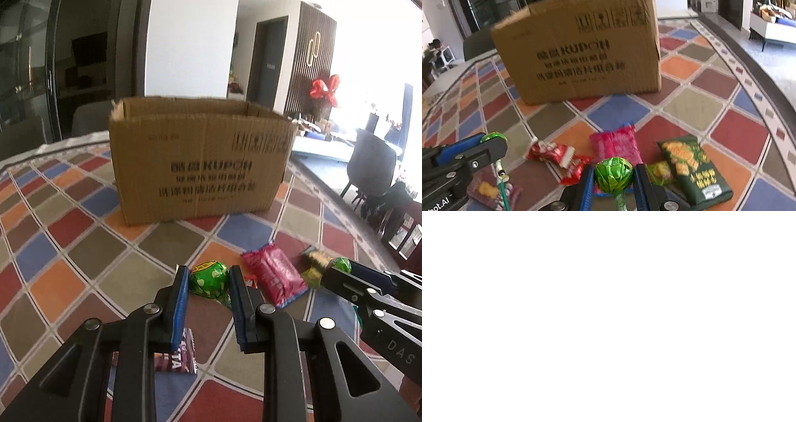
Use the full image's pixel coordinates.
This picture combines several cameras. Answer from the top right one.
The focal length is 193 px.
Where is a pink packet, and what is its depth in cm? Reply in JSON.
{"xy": [616, 146], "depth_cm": 20.2}
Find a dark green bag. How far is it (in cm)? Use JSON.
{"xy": [695, 171], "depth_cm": 15.9}
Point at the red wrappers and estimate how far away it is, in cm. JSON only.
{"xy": [558, 155], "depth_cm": 20.9}
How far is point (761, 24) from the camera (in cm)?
148.5
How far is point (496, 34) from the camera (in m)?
0.218
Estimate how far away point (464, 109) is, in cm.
38.1
